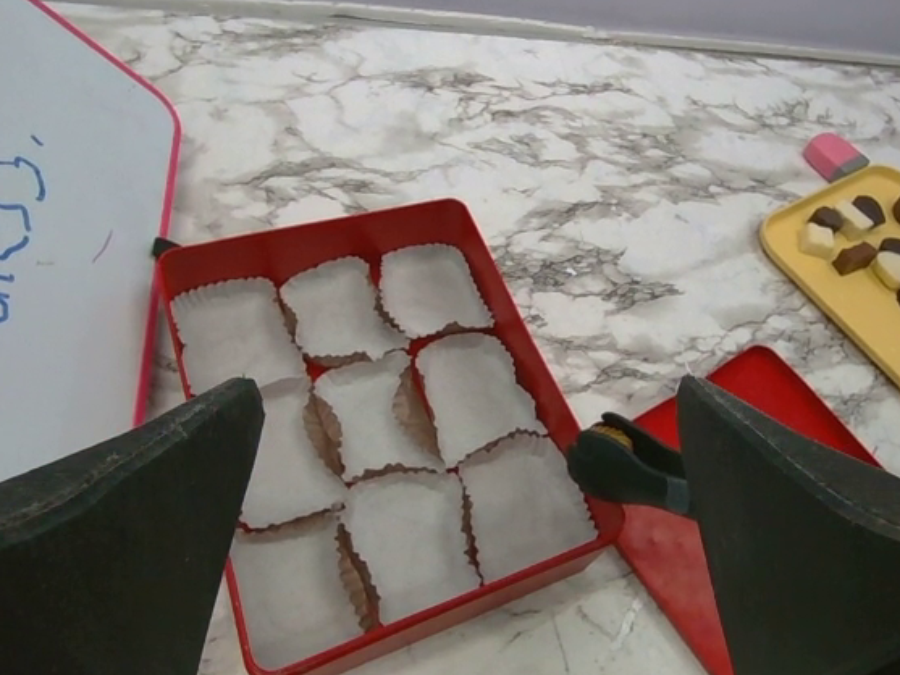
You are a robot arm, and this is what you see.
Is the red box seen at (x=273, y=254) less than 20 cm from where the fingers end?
No.

